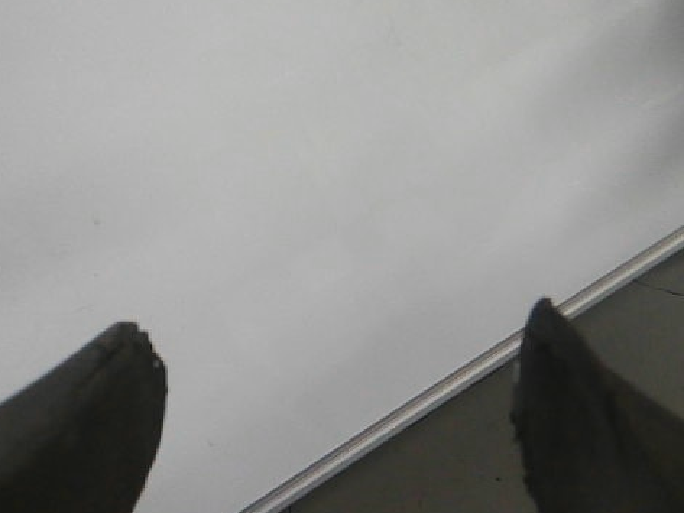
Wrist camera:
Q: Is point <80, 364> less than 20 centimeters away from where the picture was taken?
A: Yes.
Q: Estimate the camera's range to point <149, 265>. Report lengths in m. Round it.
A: 0.38
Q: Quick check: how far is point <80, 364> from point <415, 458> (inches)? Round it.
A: 44
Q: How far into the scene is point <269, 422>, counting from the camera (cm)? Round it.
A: 45
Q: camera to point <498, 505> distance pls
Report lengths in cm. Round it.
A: 112
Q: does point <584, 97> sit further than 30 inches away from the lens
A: No.
